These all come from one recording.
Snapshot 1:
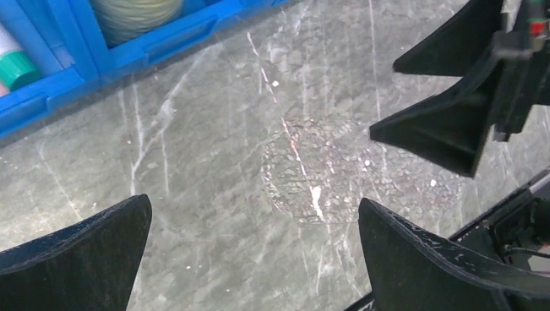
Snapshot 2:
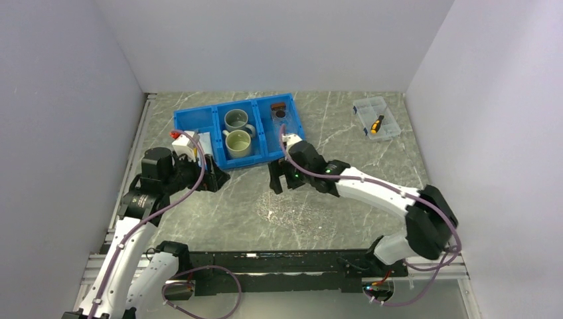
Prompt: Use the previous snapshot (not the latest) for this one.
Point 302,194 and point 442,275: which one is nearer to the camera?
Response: point 442,275

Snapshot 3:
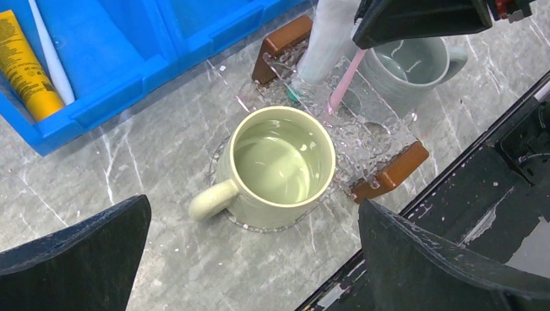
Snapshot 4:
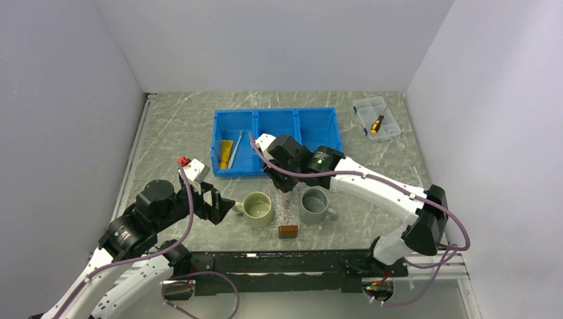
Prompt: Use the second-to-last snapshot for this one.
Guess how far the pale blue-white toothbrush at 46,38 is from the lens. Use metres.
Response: 0.376 m

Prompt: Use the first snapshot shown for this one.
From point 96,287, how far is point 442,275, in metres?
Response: 0.092 m

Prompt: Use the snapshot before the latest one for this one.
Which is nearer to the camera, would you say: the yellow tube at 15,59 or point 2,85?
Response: point 2,85

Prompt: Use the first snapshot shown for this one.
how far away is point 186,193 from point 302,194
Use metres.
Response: 0.123 m

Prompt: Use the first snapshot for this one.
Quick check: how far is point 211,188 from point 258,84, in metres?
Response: 0.121 m

